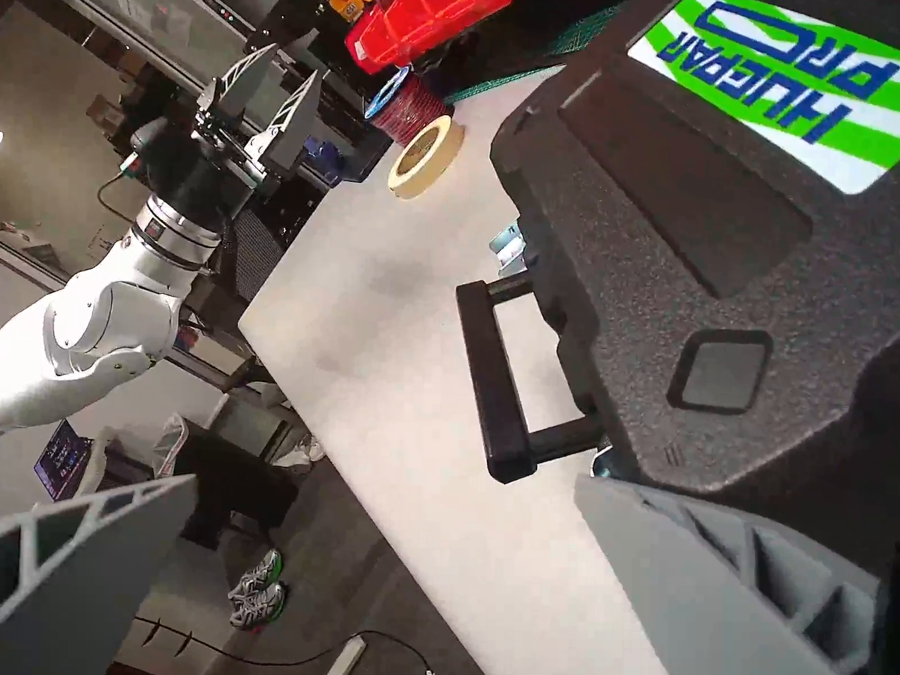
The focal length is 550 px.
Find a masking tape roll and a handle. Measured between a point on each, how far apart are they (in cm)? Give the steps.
Masking tape roll: pixel (443, 142), depth ≈ 64.7 cm
Handle: pixel (513, 447), depth ≈ 20.1 cm
Difference across the image ≈ 27.0 cm
Depth difference = 64.7 − 20.1 = 44.6 cm
Total distance = √(difference across the image² + depth difference²) = √(27.0² + 44.6²) = 52.1 cm
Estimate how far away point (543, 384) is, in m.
0.328
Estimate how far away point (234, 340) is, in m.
2.705
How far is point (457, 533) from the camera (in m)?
0.317
